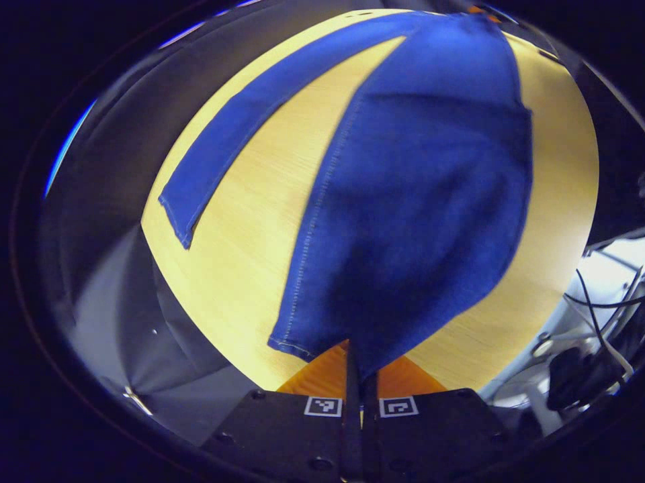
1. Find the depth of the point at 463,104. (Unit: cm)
12.4
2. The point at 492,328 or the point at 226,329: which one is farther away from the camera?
point at 226,329
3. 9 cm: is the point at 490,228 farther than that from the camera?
Yes.
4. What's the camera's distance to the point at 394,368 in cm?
9.1
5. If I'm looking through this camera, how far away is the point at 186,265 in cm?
28.2
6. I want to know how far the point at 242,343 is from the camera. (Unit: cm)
22.3
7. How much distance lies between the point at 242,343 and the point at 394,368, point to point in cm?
20.1
